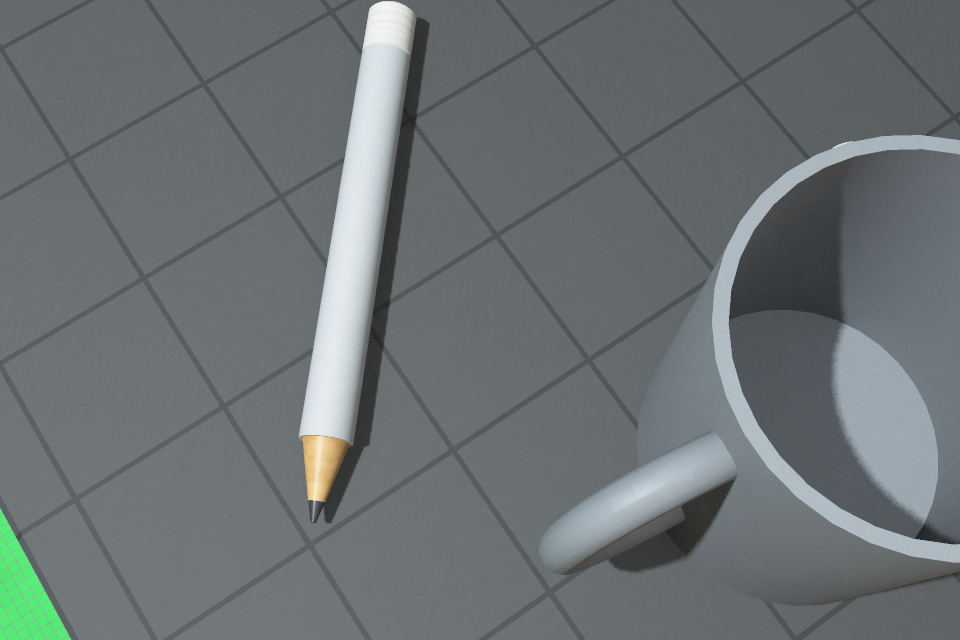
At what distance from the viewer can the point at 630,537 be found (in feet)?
0.84

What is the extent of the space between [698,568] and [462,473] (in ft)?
0.21

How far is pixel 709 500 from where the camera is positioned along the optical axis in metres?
0.23

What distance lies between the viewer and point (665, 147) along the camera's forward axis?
318mm

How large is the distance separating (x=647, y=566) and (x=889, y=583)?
0.07 m

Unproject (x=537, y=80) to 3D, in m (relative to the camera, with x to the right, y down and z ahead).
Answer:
(0.017, -0.070, 0.325)

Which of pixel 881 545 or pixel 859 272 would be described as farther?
pixel 859 272

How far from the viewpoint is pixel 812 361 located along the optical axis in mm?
294

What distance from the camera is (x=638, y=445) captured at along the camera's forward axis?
0.946 ft

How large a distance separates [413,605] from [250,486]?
0.05m

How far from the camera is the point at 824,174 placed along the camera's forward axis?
0.21 meters

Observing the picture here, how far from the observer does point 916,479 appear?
28.4 cm

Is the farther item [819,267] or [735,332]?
[735,332]

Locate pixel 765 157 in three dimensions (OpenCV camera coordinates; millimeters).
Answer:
(82, -46, 317)

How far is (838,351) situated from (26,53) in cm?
24.7

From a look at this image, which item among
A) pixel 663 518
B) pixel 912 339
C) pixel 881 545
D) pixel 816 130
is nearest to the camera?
pixel 881 545

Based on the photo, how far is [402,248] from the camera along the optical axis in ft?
1.01
